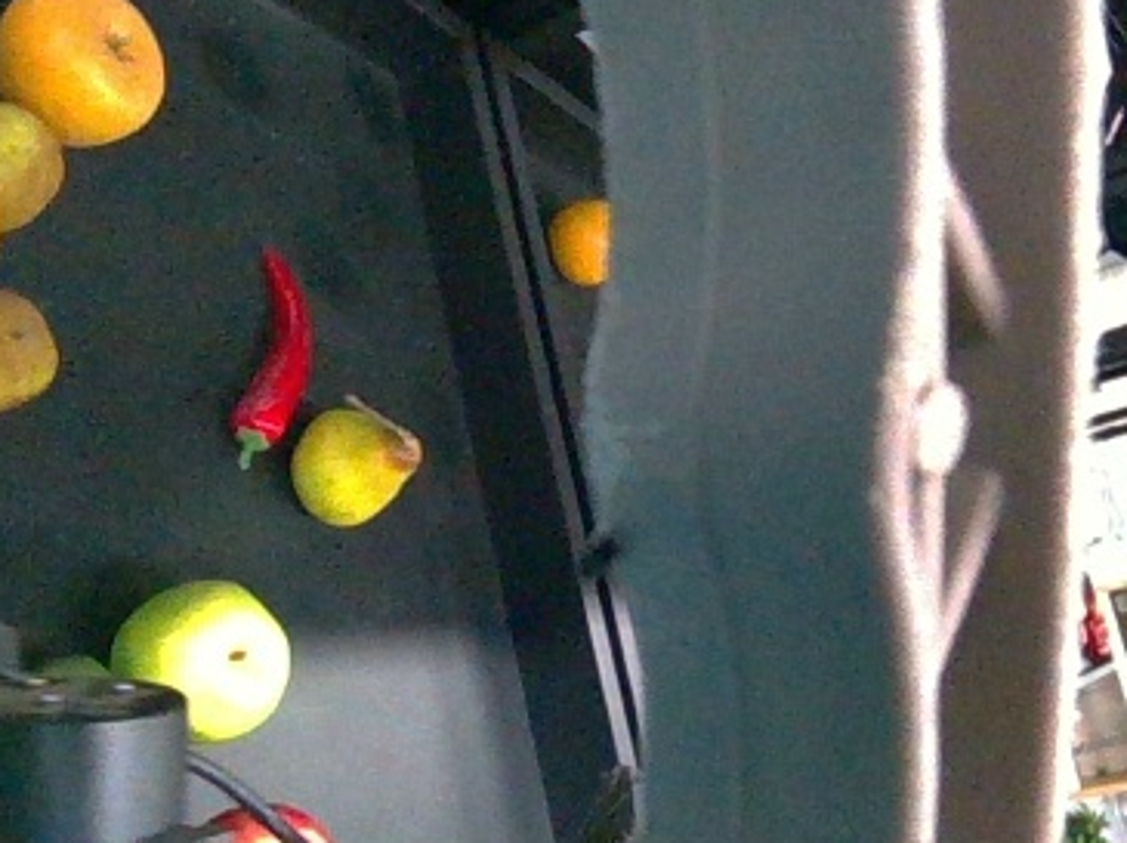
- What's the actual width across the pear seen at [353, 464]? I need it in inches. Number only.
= 2.7
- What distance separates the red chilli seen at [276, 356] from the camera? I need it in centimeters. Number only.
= 74.1
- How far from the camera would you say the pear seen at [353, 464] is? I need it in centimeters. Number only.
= 72.9
